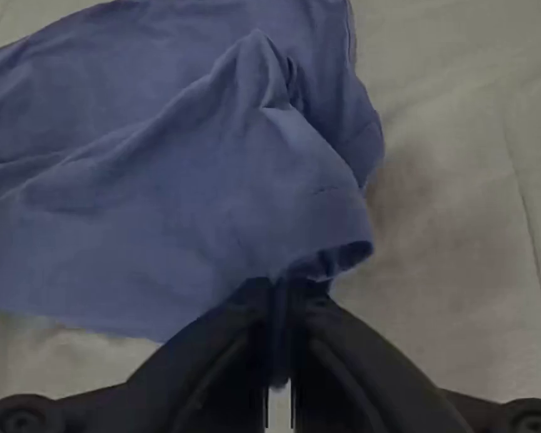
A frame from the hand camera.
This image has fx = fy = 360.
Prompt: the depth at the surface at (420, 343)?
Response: I'd estimate 0.162 meters.

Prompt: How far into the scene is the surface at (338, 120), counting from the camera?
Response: I'd estimate 0.198 meters.

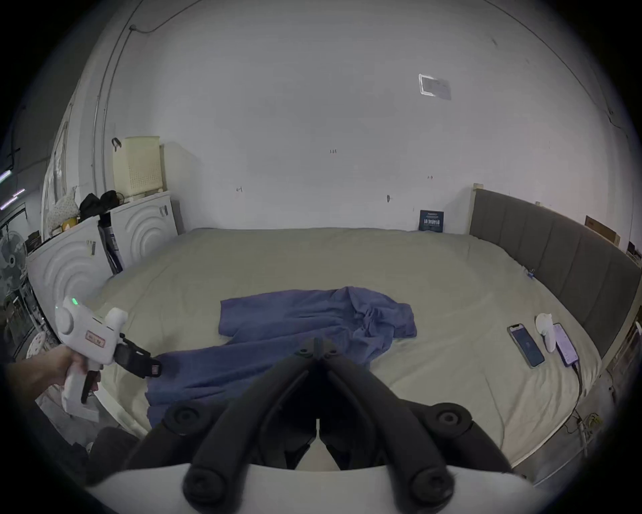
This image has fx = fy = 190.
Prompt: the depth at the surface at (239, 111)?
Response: I'd estimate 0.934 meters.

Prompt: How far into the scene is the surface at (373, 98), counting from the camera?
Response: I'd estimate 0.837 meters.

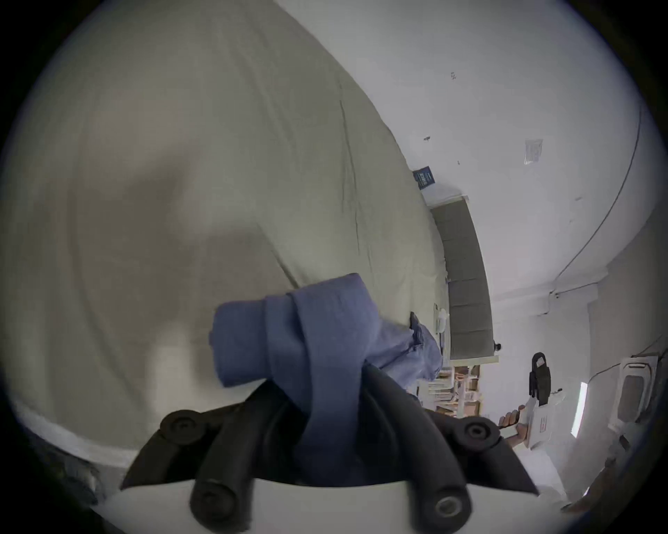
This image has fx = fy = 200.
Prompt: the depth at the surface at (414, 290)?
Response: I'd estimate 0.569 meters.

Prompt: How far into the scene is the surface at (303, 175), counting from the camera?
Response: I'd estimate 0.237 meters.

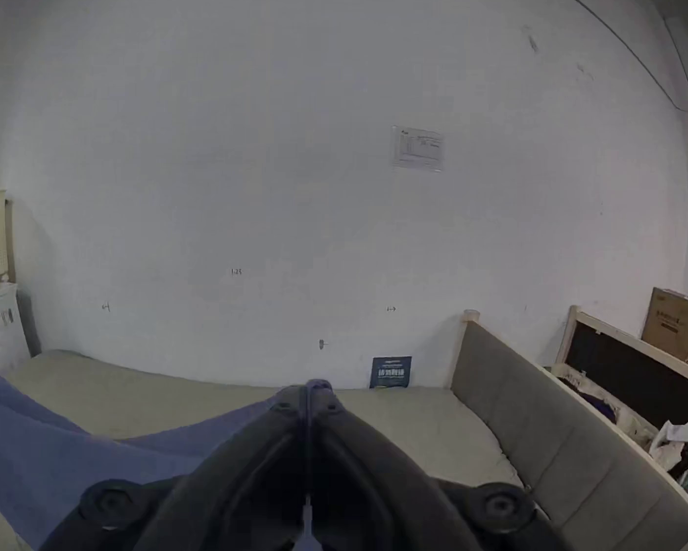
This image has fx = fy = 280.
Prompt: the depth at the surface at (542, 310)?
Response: I'd estimate 1.261 meters.

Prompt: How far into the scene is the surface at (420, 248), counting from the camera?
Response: I'd estimate 1.076 meters.

